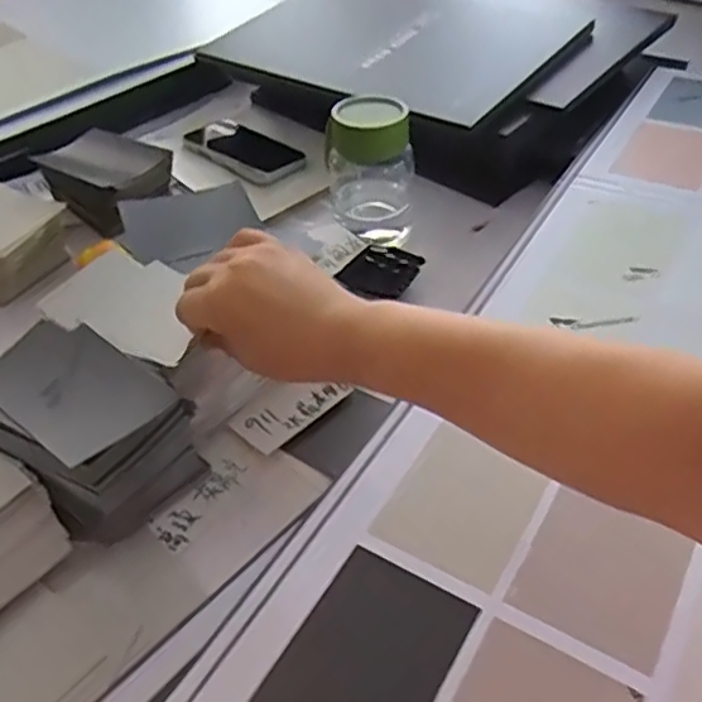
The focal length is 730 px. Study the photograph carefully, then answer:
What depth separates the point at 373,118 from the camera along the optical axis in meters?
0.633

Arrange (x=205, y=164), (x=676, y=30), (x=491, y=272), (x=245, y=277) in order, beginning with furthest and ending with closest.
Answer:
(x=676, y=30) > (x=205, y=164) > (x=491, y=272) > (x=245, y=277)

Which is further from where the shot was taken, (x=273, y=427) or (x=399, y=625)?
(x=273, y=427)

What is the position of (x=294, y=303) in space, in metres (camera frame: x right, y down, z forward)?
(-0.032, -0.027, 0.412)

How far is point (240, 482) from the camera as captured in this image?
504mm

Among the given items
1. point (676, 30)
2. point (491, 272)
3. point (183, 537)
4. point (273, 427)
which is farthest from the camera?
point (676, 30)

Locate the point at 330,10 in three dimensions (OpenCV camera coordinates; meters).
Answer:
(-0.039, -0.634, 1.357)

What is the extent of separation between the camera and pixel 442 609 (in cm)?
39.5

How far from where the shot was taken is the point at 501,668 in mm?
368

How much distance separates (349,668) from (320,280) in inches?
8.36

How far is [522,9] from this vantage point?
1008 millimetres

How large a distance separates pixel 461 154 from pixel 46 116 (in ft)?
1.629

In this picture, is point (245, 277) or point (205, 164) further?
point (205, 164)

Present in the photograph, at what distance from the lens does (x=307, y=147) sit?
0.879 metres

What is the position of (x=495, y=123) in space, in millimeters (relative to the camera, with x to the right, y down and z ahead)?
(145, -229, 732)

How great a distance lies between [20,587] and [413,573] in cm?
23.8

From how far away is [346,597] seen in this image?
1.312 ft

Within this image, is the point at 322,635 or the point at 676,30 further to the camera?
the point at 676,30

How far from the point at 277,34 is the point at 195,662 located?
127.9cm

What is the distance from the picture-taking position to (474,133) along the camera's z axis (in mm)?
719

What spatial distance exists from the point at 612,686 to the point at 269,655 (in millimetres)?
173

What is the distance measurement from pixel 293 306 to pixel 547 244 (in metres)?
0.356

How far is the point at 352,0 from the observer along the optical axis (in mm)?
1329
